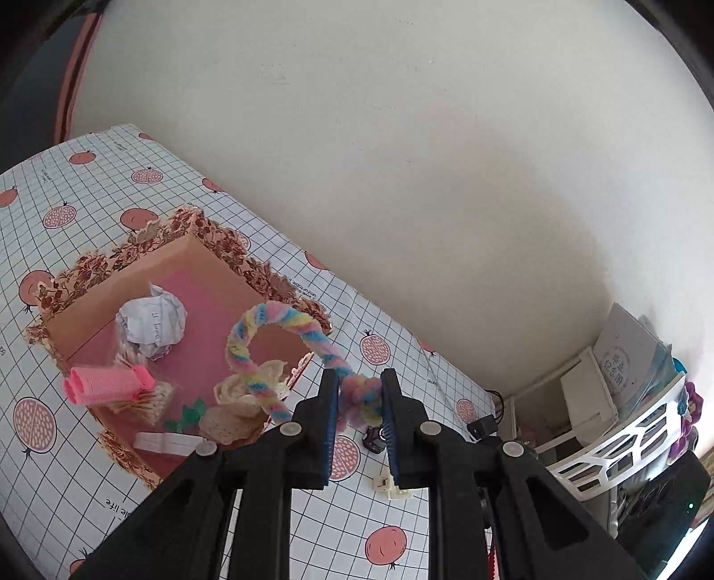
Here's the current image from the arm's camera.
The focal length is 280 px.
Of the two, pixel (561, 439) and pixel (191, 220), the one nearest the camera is pixel (191, 220).
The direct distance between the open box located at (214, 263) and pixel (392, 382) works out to 0.300 metres.
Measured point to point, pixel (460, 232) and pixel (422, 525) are 0.528 metres apart.
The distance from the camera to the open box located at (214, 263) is 0.317 metres.
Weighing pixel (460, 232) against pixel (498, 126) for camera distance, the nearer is pixel (498, 126).
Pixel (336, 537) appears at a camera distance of 0.246 metres.
